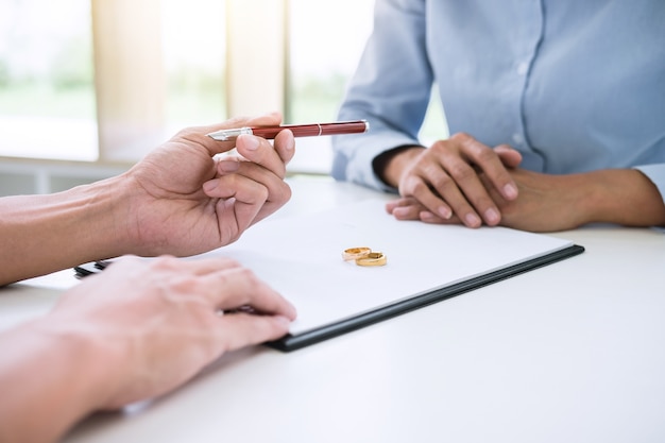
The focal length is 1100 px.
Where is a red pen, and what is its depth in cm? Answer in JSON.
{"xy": [295, 131], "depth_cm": 81.8}
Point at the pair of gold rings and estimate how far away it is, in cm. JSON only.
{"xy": [364, 256], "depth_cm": 76.0}
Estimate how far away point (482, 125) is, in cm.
111.0
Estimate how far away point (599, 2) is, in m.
0.987
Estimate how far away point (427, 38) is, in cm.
113.1
